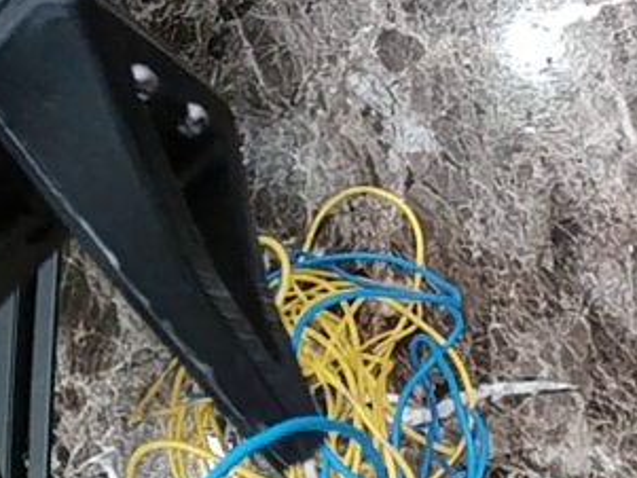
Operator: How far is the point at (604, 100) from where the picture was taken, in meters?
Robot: approximately 0.230 m
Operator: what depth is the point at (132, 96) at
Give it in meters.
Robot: approximately 0.105 m
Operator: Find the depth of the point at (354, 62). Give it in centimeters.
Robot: approximately 25.1 cm
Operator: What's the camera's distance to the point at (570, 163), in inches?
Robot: approximately 9.0 in
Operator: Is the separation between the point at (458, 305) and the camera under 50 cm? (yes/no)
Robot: yes
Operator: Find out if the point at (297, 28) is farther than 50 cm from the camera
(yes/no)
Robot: no
